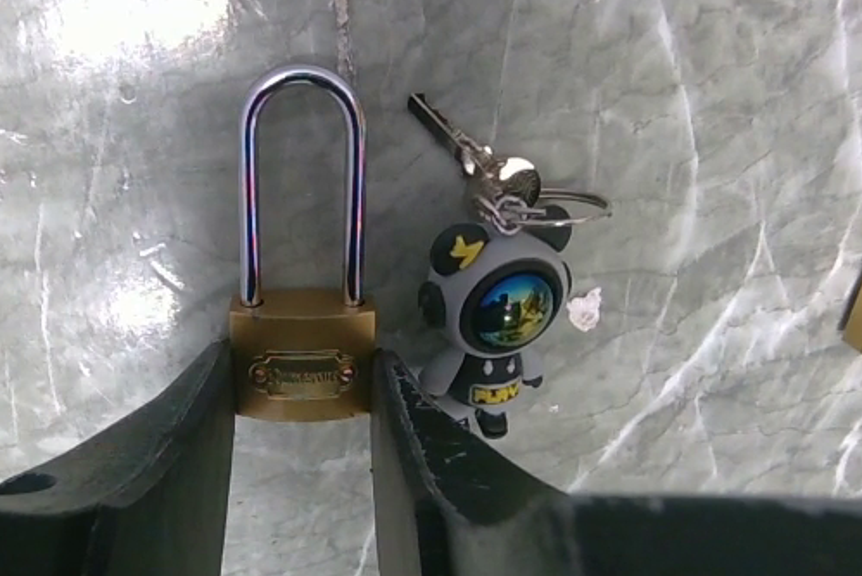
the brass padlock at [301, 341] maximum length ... 0.073 m.
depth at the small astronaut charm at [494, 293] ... 0.125 m.
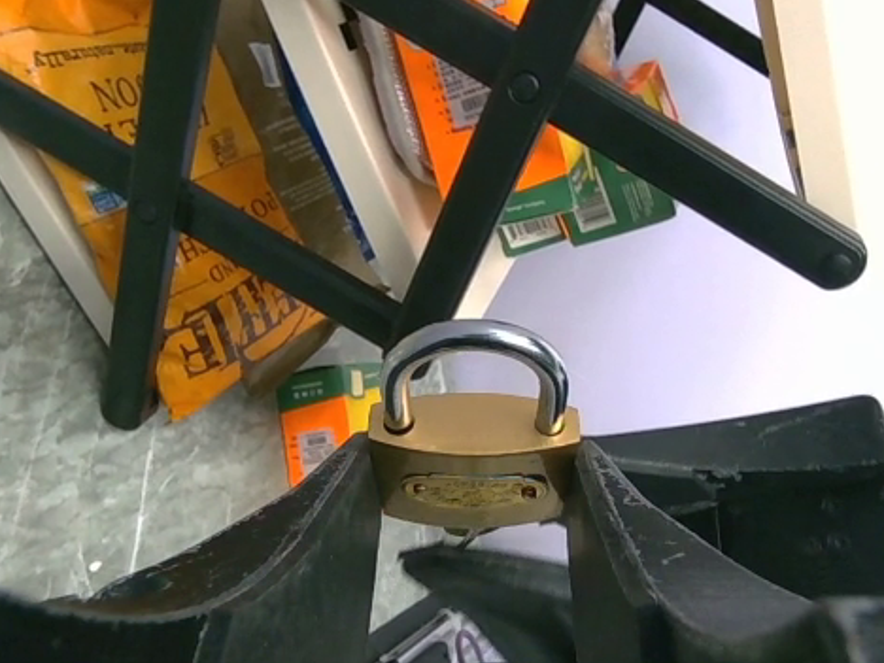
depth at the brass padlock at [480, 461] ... 0.121 m.
